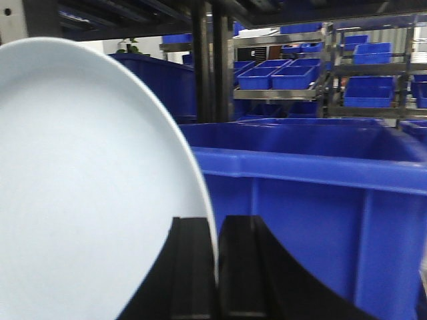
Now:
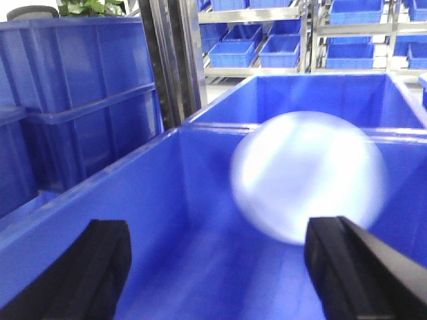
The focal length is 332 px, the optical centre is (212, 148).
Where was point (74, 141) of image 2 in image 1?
hidden
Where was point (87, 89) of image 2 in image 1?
hidden
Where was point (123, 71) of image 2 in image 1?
[176, 101]
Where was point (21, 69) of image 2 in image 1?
hidden
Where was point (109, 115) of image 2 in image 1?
hidden
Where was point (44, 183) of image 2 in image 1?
hidden
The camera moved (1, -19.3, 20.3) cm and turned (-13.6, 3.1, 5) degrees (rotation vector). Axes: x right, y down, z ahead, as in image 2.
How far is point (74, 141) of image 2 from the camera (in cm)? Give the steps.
Same point in image 1: hidden, so can't triangulate
Depth by eye ≈ 61.2 cm
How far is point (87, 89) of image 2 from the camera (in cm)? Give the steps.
Same point in image 1: hidden, so can't triangulate
Depth by eye ≈ 63.7 cm
